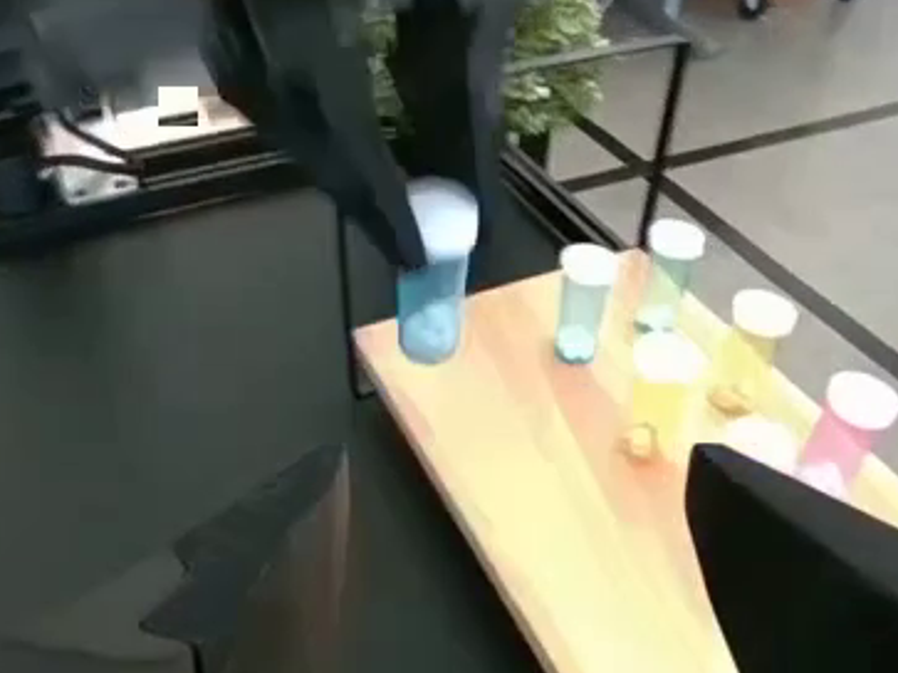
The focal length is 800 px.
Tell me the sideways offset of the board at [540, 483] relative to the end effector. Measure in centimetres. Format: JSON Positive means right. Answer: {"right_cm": 3.5}
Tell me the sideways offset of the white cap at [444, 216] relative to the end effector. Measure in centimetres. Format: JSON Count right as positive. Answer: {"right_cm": -0.9}
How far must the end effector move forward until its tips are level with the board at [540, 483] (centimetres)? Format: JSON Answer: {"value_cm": 22.3}
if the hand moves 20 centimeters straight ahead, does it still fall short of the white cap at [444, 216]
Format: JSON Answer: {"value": false}
